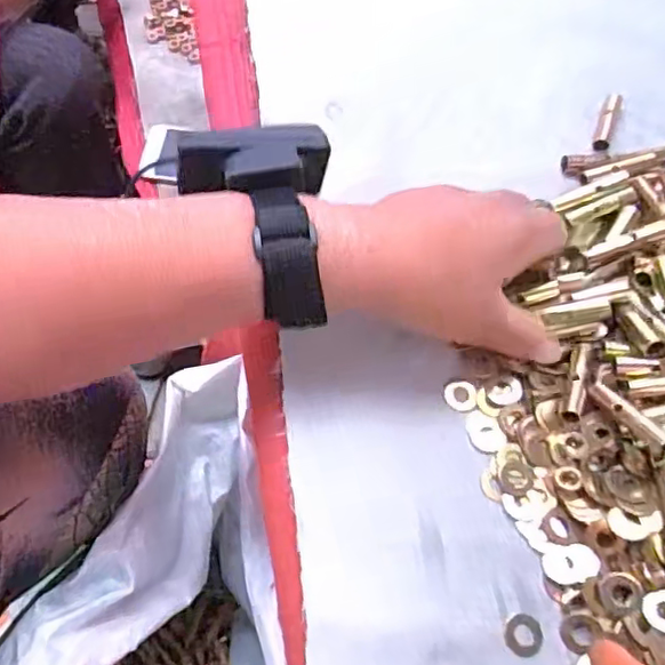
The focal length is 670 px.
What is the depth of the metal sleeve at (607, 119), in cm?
41.2
